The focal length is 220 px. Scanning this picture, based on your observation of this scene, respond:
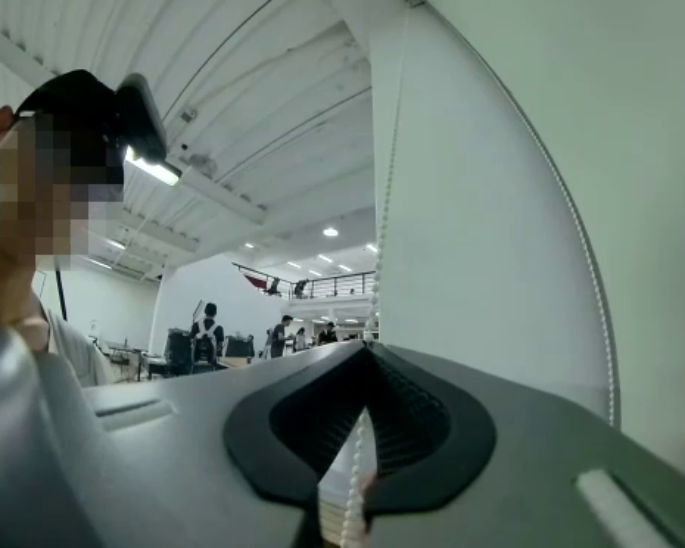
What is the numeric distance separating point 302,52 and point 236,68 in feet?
1.355

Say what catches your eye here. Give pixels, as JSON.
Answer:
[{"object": "bead chain", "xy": [352, 497]}]

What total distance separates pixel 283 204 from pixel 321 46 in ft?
5.153

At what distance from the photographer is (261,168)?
68.57 inches

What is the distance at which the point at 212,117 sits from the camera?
4.063ft

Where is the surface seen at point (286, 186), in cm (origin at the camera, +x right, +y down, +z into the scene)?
(-53.7, -80.0, 195.7)

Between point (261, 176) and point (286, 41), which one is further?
point (261, 176)

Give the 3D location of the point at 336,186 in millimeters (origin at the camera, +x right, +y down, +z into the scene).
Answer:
(-65, -776, 1880)

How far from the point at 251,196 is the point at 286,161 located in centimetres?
71.2

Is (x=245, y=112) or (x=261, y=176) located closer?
(x=245, y=112)

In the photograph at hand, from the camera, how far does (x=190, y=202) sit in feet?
7.478

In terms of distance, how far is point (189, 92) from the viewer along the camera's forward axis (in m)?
1.027

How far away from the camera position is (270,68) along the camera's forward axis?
917mm

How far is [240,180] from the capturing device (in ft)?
6.259

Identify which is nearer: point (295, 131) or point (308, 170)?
point (295, 131)

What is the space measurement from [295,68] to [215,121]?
739 millimetres

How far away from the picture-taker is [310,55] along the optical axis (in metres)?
0.840

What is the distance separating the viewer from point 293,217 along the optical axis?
2.118m
